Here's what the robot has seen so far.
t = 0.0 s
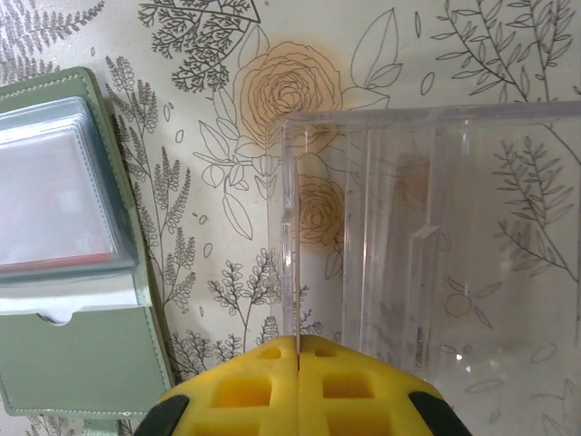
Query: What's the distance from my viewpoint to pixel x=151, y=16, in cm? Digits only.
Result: 13.3
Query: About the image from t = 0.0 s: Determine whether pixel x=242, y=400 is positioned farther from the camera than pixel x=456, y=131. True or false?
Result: false
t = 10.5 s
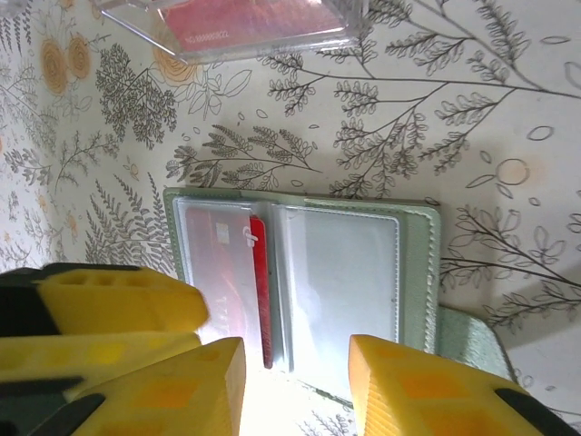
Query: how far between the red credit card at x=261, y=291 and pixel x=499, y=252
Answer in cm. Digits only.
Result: 10.8
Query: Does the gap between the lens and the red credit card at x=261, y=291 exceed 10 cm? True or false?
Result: true
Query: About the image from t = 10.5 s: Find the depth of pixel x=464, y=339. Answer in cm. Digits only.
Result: 13.8
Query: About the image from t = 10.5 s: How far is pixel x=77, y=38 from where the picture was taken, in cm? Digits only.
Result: 24.2
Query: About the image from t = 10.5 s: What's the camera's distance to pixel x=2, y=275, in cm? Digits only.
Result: 14.2
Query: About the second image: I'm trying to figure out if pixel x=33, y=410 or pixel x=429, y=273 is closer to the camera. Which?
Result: pixel x=33, y=410
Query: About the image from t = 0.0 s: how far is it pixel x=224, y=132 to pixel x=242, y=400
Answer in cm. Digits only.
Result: 9.7
